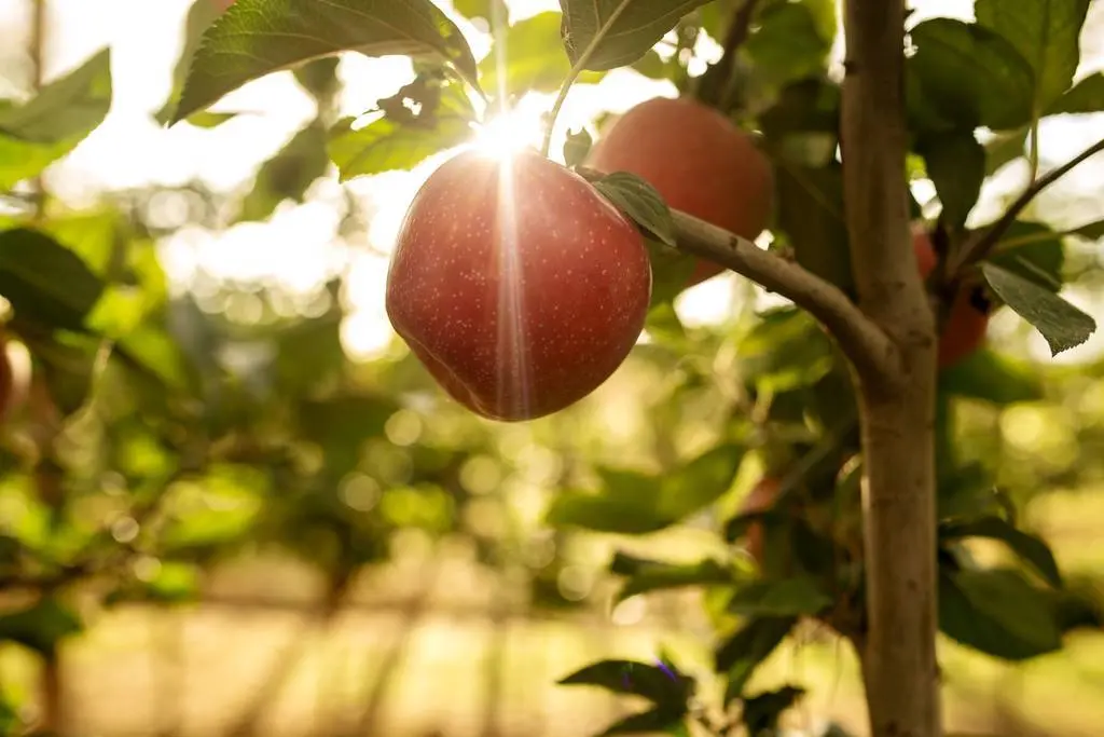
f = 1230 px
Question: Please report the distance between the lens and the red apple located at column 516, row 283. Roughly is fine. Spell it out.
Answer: Thirty-four centimetres

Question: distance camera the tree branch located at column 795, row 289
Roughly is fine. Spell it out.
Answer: Thirty-six centimetres

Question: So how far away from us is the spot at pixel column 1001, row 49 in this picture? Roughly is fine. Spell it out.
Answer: Forty-one centimetres

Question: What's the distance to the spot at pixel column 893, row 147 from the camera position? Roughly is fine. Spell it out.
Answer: Thirty-nine centimetres

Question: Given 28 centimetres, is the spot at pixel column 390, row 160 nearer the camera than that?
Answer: No

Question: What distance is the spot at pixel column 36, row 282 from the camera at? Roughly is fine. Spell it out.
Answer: Forty-seven centimetres

